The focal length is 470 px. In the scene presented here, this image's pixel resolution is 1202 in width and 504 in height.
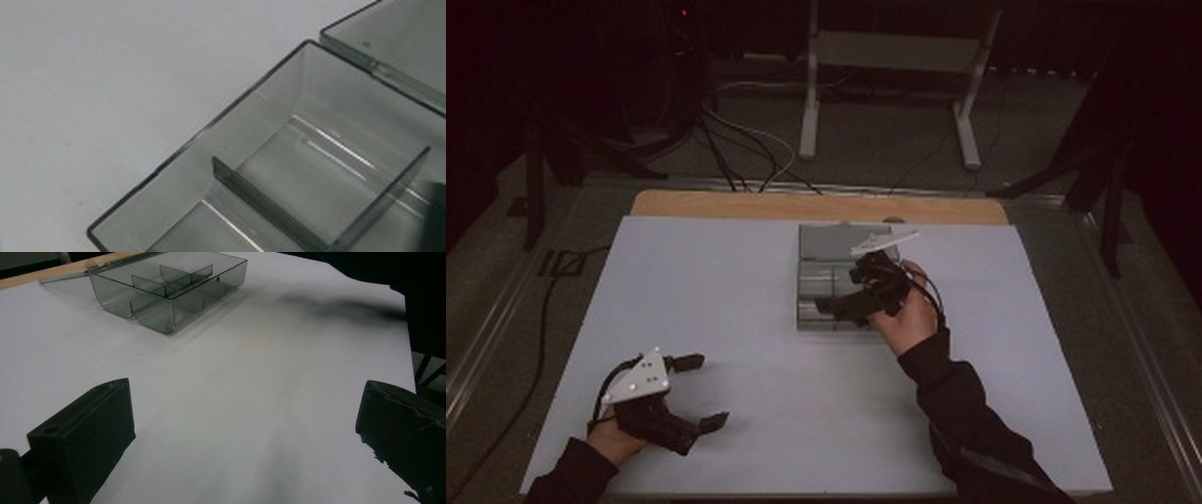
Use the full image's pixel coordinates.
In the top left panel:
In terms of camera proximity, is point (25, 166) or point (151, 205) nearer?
point (151, 205)

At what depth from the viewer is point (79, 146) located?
0.796 ft

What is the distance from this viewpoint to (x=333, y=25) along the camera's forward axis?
276mm

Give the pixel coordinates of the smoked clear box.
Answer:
[299,244]

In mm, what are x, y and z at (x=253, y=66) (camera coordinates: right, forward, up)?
(15, 266, 32)

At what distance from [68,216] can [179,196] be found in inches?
2.34

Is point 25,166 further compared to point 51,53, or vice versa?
point 51,53

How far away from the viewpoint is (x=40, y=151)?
243mm

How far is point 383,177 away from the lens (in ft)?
0.720

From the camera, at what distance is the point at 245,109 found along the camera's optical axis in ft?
0.653

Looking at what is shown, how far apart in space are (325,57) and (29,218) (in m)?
0.155

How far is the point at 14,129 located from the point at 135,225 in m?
0.111

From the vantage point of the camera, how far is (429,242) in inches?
3.33

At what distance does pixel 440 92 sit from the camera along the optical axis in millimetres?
240

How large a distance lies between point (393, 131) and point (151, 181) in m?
0.117

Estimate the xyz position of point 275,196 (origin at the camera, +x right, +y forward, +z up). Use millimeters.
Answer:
(23, 216, -32)

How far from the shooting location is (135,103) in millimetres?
257

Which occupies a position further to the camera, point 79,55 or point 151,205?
point 79,55
